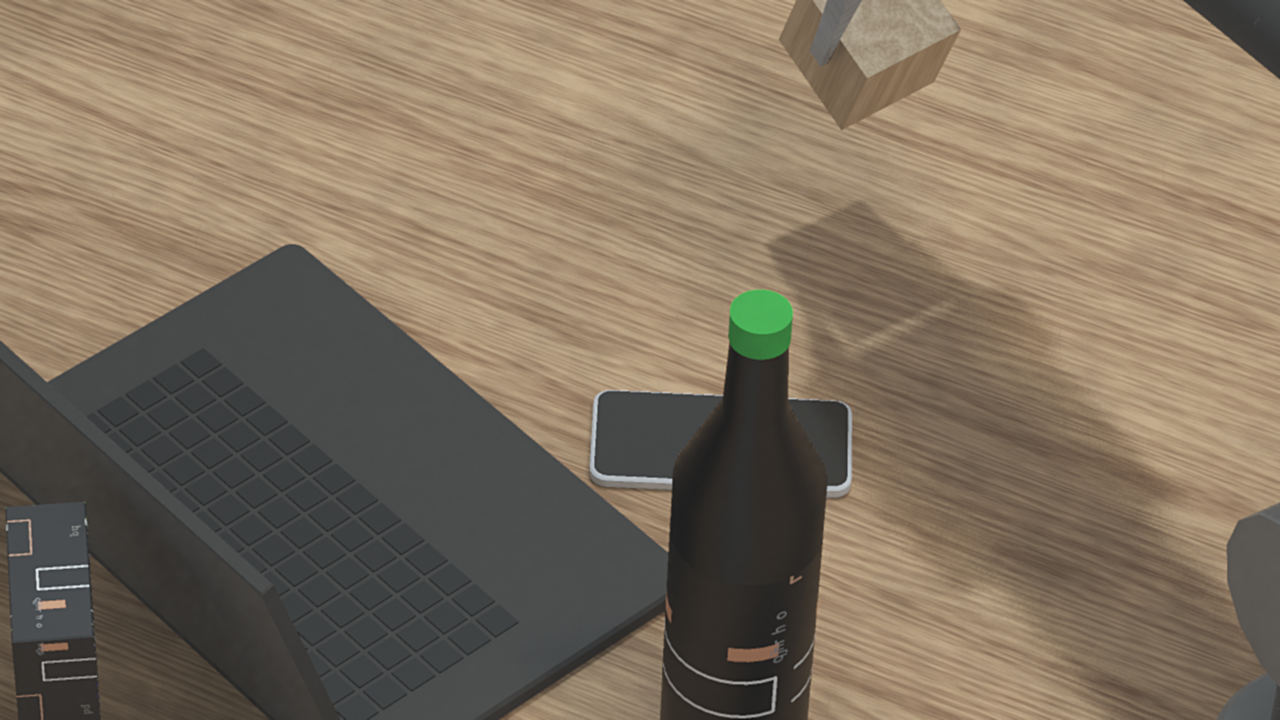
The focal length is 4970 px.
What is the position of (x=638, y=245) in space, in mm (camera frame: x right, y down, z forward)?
(-1, -65, 2808)

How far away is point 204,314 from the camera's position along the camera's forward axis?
2.742 m

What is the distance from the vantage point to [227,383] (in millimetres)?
2704

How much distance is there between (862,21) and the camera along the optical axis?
8.734 feet

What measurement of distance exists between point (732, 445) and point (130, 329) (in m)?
0.491

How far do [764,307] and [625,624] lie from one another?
301mm

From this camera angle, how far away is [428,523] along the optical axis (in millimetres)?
2637

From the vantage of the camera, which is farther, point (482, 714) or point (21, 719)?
point (482, 714)

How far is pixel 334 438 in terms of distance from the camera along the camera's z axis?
2679mm

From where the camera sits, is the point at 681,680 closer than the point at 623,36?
Yes

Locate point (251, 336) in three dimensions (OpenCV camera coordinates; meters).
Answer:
(-0.213, -0.013, 2.731)

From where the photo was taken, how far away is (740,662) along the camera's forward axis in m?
2.467

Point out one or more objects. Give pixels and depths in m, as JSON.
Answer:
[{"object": "bottle", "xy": [745, 539], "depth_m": 2.403}]

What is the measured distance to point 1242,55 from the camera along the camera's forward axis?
2.938 meters

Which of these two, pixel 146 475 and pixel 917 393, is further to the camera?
pixel 917 393

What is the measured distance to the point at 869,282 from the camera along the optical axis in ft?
9.164

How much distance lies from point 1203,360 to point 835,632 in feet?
0.968

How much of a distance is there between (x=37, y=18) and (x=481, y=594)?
0.534m
